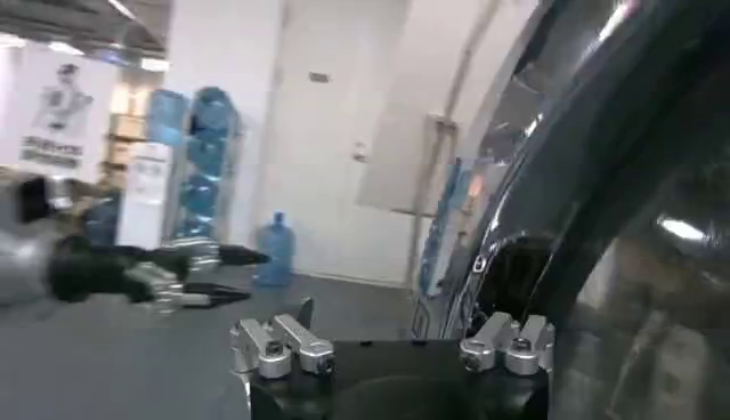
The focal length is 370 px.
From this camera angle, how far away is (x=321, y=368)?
0.420 feet
